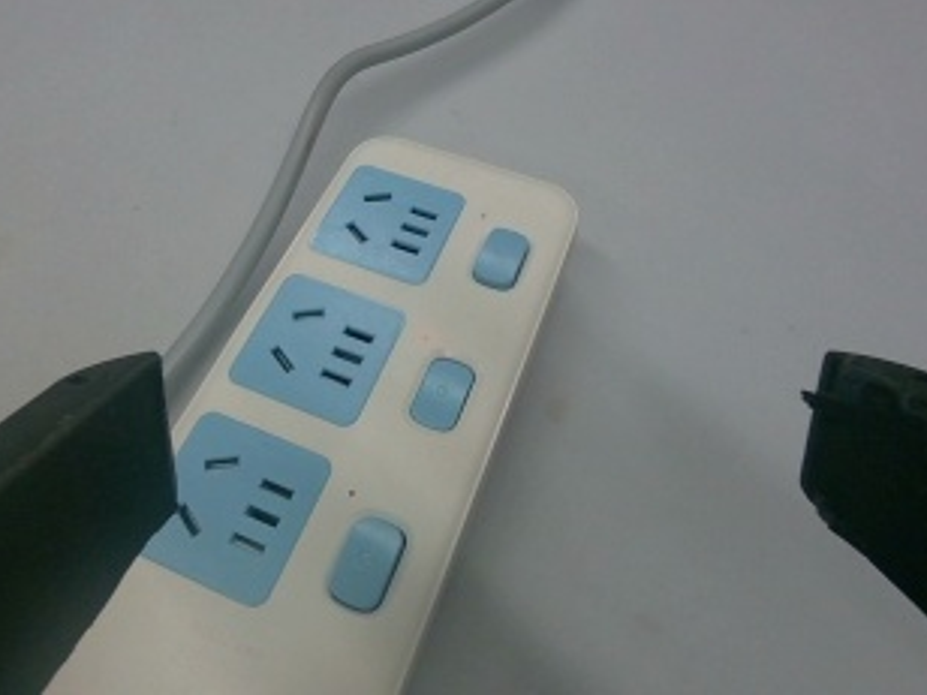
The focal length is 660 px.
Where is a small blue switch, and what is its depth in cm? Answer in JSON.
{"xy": [371, 555], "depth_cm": 13.5}
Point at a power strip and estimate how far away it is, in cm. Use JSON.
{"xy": [338, 428], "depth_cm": 15.0}
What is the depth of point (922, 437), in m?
0.072
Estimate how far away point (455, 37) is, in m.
0.266
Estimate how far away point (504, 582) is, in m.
0.161
